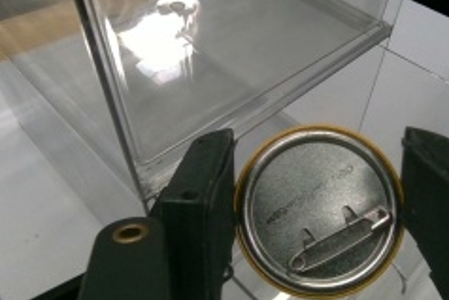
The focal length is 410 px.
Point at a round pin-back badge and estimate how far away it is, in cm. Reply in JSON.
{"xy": [315, 212], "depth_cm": 10.0}
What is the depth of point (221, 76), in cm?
13.7
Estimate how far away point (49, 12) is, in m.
0.101
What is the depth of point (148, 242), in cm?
6.7
